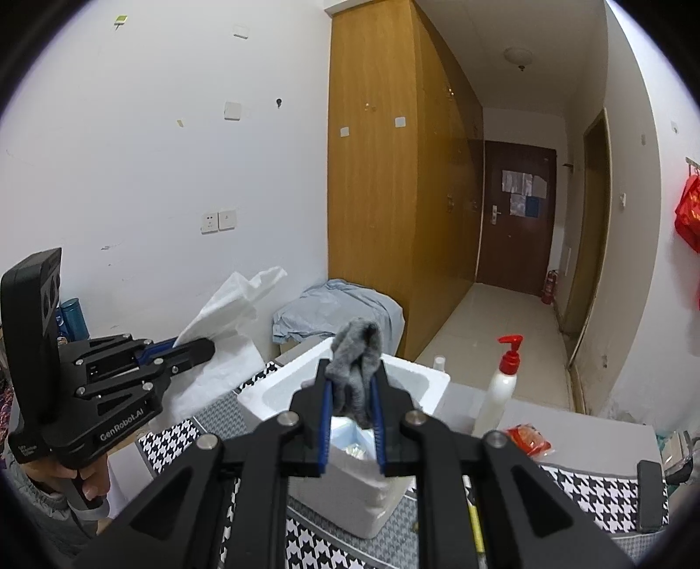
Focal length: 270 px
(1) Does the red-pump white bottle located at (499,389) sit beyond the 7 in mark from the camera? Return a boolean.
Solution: true
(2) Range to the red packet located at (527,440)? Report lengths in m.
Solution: I'd estimate 0.317 m.
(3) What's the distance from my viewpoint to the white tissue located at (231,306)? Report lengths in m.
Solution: Roughly 0.167 m.
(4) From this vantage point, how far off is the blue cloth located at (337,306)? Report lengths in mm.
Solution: The depth is 1455 mm.
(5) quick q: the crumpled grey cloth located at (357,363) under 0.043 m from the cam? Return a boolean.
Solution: false
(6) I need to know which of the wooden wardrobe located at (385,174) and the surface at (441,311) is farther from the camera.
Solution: The surface at (441,311) is the farther one.
